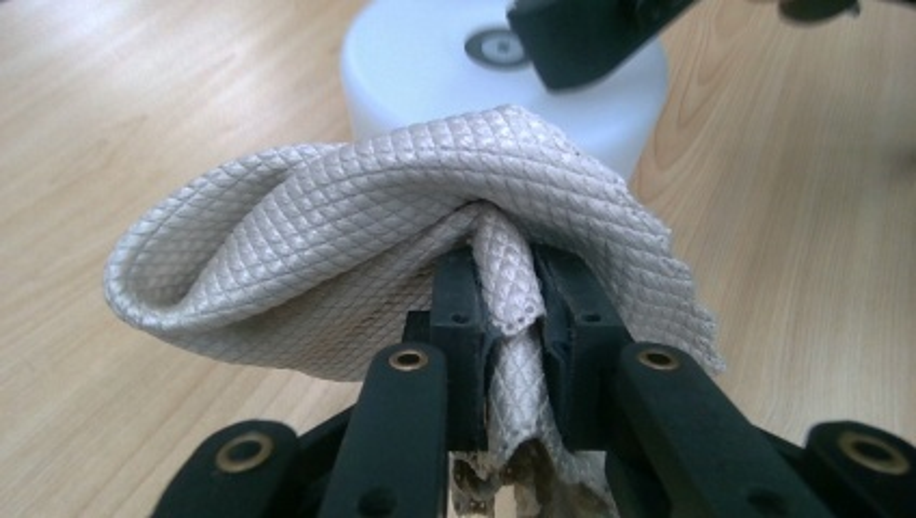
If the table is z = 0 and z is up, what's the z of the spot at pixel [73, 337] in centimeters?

around 0 centimetres

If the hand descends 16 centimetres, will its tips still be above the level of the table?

no

